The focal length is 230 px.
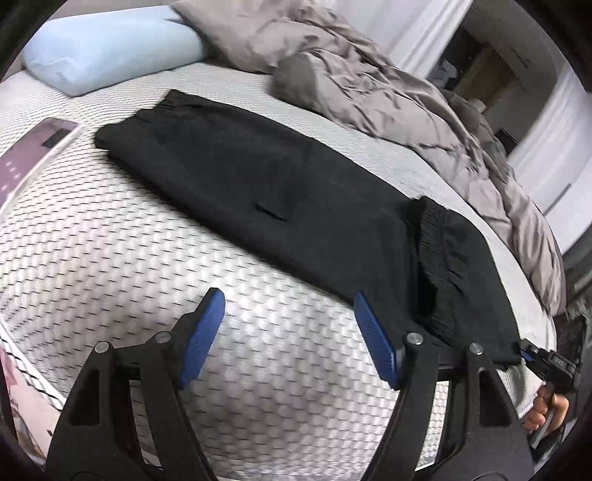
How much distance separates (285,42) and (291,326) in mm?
674

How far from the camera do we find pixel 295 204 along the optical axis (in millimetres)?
212

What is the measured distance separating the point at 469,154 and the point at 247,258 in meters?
0.892

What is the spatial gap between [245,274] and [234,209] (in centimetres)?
5.3

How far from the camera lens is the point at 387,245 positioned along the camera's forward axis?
0.236m

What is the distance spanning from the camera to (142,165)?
6.44 inches

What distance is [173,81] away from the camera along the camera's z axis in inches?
13.92

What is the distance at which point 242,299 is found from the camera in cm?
15.2

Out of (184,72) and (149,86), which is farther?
(184,72)

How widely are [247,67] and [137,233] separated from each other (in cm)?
56.5

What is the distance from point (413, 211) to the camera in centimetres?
29.6

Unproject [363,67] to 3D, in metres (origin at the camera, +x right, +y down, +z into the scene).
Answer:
(0.259, -0.583, 0.609)

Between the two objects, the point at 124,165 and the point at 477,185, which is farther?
the point at 477,185

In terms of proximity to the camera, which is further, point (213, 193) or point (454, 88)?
point (454, 88)

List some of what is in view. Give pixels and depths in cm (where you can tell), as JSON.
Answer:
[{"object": "light blue pillow", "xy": [111, 48]}, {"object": "gathered elastic band", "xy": [437, 252]}, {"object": "white honeycomb mattress", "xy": [148, 259], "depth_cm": 13.8}, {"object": "crumpled grey duvet", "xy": [370, 85], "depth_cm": 56.7}]

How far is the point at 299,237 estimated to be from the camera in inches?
7.59

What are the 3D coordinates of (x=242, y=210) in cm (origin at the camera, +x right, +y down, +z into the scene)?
(-3.9, -2.0, 18.4)

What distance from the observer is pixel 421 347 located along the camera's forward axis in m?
0.062
